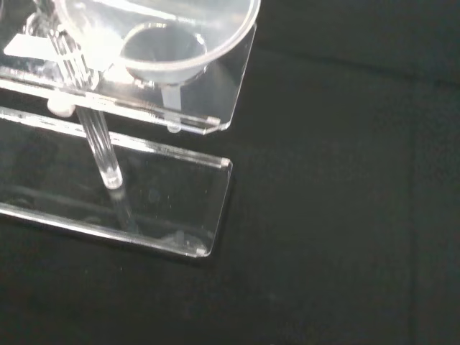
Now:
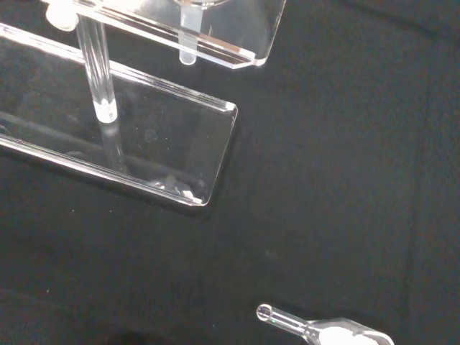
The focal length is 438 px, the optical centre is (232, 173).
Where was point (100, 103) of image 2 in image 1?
[106, 171]
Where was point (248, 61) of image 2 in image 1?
[214, 126]
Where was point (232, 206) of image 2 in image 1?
[234, 254]
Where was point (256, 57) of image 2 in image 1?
[221, 122]
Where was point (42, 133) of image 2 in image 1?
[57, 203]
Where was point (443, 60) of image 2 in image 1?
[423, 100]
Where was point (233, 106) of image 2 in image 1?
[228, 161]
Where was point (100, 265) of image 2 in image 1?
[114, 321]
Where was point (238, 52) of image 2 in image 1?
[206, 119]
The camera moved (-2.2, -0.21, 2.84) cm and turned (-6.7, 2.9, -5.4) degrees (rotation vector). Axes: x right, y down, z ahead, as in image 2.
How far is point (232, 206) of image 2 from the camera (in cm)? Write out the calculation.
In image 1: (234, 254)
Lens distortion: small
Without the rotation = (234, 254) rotated by (6.7, -2.9, 5.4) degrees = (207, 201)
Parallax in x = 207 - 232 = -25 px
Pixels from centre = 207 - 232 = -25 px
Depth = (focal length × move right - pixels from centre × move ahead) / parallax = (438 × (-2.2) - (-25) × 2.84) / (-25) = (-963.6 - (-71)) / (-25) = -892.6 / (-25) = 35.7 cm
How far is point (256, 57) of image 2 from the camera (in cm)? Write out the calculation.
In image 1: (221, 122)
Lens distortion: small
Without the rotation = (221, 122) rotated by (6.7, -2.9, 5.4) degrees = (206, 67)
Parallax in x = 206 - 256 = -50 px
Pixels from centre = 206 - 232 = -26 px
Depth = (focal length × move right - pixels from centre × move ahead) / parallax = (438 × (-2.2) - (-26) × 2.84) / (-50) = (-963.6 - (-73.84)) / (-50) = -889.76 / (-50) = 17.8 cm
